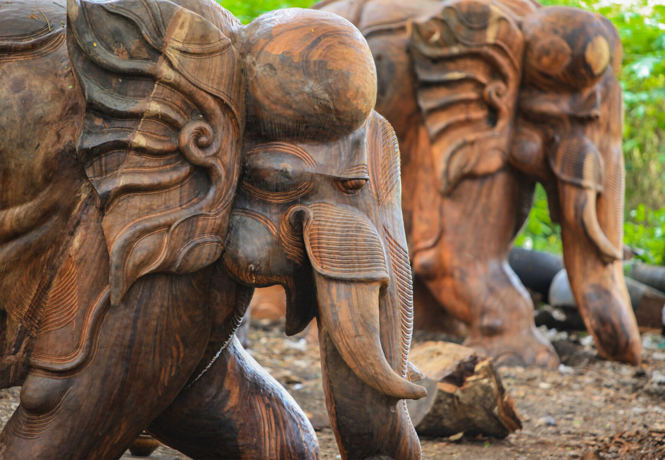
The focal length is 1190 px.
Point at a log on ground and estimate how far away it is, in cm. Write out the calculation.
Position in the image: (460, 393)
Edges: (410, 354), (510, 432)
Apparent span = √((510 - 410)² + (432 - 354)²) = 127 px
Physical span ≈ 33.0 cm
Distance = focal length × physical span / apparent span = 1190 × 33.0 / 127 = 309.2 cm
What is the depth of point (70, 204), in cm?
213.7
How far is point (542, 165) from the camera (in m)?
3.951
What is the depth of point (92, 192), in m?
2.128
